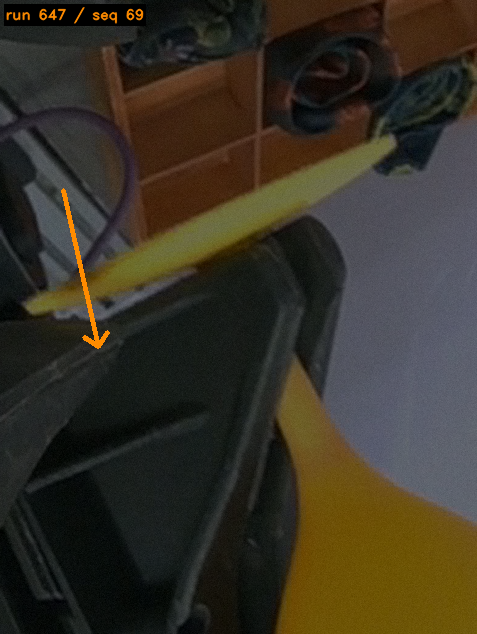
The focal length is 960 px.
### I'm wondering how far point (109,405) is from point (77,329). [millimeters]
About 55 millimeters apart.

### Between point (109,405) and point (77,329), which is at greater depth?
Point (109,405) sits farther back.

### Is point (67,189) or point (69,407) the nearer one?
That's point (69,407).

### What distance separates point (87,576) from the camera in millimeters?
Point (87,576) sits about 204 millimeters away.

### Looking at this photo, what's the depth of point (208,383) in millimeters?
Point (208,383) sits about 175 millimeters away.

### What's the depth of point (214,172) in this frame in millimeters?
I'd estimate 672 millimeters.

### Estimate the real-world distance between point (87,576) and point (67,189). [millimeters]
That's roughly 460 millimeters.

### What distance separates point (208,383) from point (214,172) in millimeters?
I get 510 millimeters.

